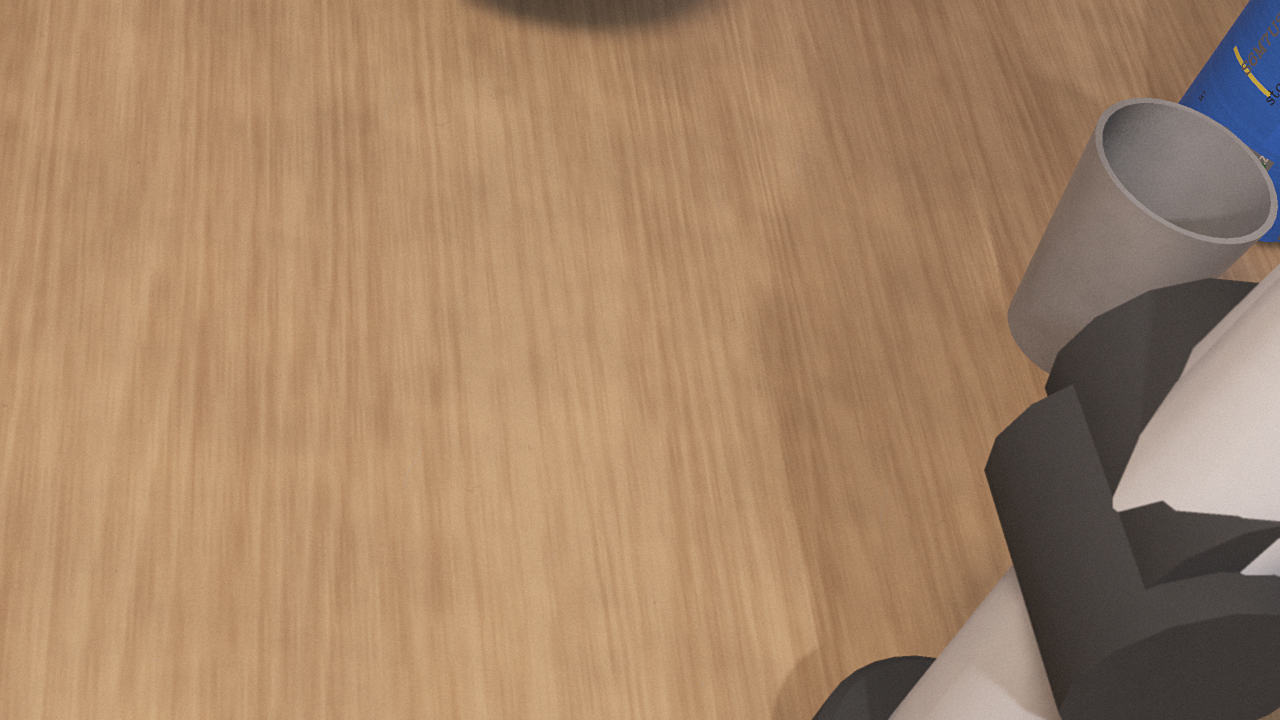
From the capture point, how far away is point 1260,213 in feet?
2.518

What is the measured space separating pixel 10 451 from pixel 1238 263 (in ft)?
1.839

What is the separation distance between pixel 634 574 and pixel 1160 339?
0.237 meters

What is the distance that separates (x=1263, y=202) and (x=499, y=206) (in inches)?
12.03

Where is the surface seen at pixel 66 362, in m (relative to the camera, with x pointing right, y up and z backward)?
(-0.199, -0.001, -0.672)

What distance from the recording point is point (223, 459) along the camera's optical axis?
26.21 inches

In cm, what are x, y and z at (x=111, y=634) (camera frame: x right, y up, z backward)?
(-16.7, -8.7, -61.2)

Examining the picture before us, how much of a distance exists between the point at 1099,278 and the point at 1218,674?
0.286 metres

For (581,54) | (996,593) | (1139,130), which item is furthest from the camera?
(581,54)

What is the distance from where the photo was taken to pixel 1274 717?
0.735 metres

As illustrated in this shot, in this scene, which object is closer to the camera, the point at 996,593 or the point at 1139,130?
the point at 996,593

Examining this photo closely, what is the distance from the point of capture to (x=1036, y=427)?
53.3cm

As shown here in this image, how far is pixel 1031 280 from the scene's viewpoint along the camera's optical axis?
808 millimetres

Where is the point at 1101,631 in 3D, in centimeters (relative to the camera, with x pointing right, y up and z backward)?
(11.8, -7.0, -49.5)

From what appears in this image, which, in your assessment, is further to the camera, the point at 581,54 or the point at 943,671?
the point at 581,54

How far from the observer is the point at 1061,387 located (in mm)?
540

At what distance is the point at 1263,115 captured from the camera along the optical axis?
2.840 ft

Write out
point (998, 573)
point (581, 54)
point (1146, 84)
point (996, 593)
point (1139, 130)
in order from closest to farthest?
point (996, 593), point (998, 573), point (1139, 130), point (581, 54), point (1146, 84)

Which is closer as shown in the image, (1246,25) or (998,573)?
(998,573)

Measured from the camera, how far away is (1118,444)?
51.2 cm

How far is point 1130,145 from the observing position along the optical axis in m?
0.796

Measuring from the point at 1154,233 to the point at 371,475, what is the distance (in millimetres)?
310

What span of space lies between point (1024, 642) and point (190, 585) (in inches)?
10.62
